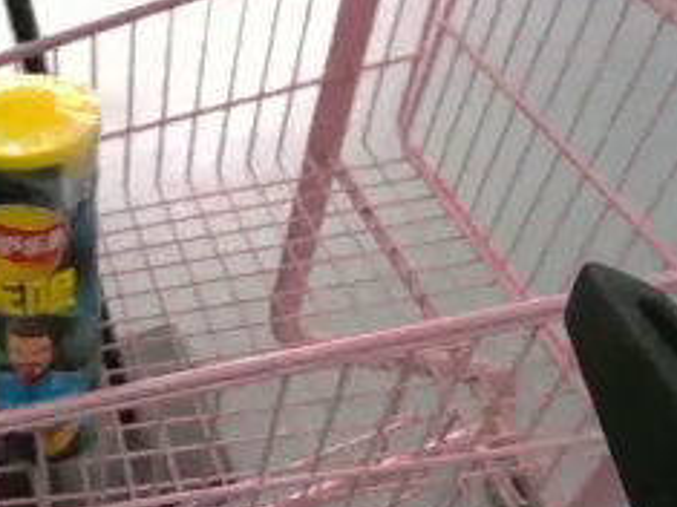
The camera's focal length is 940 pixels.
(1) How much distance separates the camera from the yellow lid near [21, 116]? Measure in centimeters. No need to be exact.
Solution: Roughly 39 centimeters from the viewpoint.
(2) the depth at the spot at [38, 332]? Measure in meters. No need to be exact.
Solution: Maybe 0.43 meters.
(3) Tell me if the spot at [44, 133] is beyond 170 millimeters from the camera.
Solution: Yes
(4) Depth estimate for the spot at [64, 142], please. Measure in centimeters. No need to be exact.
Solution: It's roughly 38 centimeters from the lens.
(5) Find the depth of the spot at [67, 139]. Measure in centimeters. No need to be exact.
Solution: Its depth is about 38 centimeters.
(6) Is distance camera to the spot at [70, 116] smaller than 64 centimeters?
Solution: Yes
